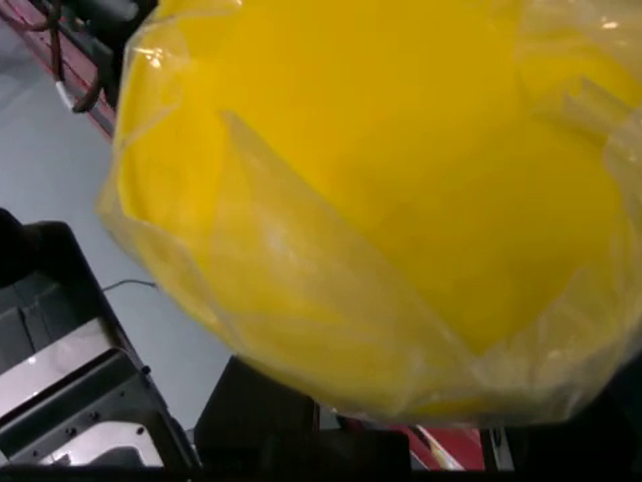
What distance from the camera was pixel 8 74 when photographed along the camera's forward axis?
244.1 centimetres

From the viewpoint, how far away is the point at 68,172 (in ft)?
6.31

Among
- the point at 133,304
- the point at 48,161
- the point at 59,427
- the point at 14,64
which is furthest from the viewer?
the point at 14,64

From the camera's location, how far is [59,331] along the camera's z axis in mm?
536

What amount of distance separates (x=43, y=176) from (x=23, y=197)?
0.12 metres

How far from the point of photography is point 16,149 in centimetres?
207.9

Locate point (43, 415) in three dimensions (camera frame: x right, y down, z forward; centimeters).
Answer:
(-29.2, 18.5, 48.7)

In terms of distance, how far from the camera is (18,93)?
2.32m

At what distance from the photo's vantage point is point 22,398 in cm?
49.1

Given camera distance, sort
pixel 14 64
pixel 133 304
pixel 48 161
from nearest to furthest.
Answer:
pixel 133 304
pixel 48 161
pixel 14 64

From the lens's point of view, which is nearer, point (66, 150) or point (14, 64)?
point (66, 150)

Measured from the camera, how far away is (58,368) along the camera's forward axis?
50.4 cm

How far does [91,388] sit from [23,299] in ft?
0.52

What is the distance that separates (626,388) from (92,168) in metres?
2.04

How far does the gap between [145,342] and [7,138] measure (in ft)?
4.49

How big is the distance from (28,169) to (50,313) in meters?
1.75

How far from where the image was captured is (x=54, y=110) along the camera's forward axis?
85.43 inches

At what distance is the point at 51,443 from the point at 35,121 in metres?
2.13

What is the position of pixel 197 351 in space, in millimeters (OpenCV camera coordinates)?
(-381, 342, 1392)

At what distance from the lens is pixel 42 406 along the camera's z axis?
48.8cm

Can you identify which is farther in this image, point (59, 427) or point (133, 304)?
point (133, 304)

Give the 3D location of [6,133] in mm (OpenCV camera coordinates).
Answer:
(-1468, -504, 2168)
